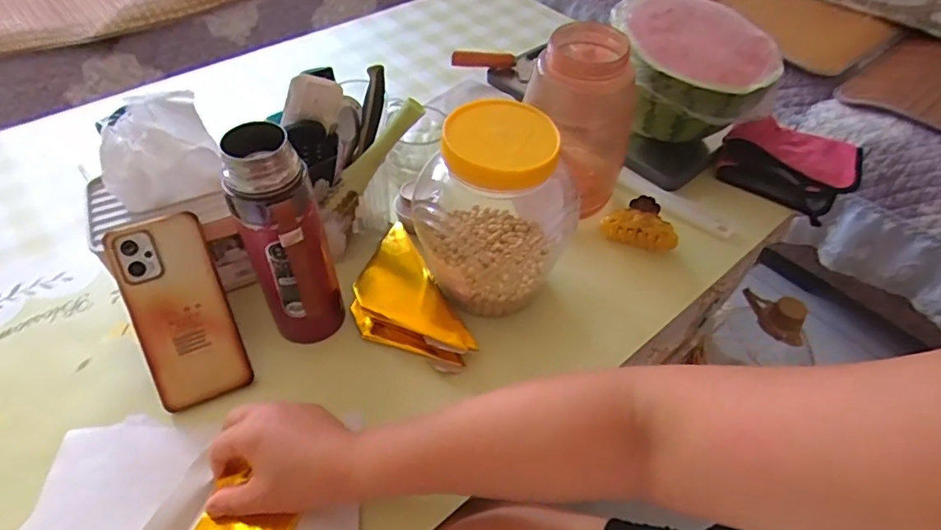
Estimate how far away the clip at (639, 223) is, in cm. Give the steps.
Edge pixels: (600, 228), (674, 228)
Real size across the view ~ 8.4 cm
Size in pixels = 674 - 600 = 74 px
Focal length ~ 530 px
Depth = focal length * real size / size in pixels = 530 * 8.4 / 74 = 60.2 cm
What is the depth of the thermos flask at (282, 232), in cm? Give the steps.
Edge pixels: (247, 122), (312, 342)
Real size across the view ~ 19.0 cm
Size in pixels = sqrt((312 - 247)**2 + (342 - 122)**2) = 229 px
Depth = focal length * real size / size in pixels = 530 * 19.0 / 229 = 44.0 cm
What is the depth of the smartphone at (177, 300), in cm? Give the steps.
Edge pixels: (144, 221), (210, 399)
Real size across the view ~ 16.6 cm
Size in pixels = sqrt((210 - 144)**2 + (399 - 221)**2) = 190 px
Depth = focal length * real size / size in pixels = 530 * 16.6 / 190 = 46.3 cm
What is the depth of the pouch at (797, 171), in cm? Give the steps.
Edge pixels: (728, 132), (852, 192)
Real size across the view ~ 18.1 cm
Size in pixels = sqrt((852 - 728)**2 + (192 - 132)**2) = 138 px
Depth = focal length * real size / size in pixels = 530 * 18.1 / 138 = 69.5 cm
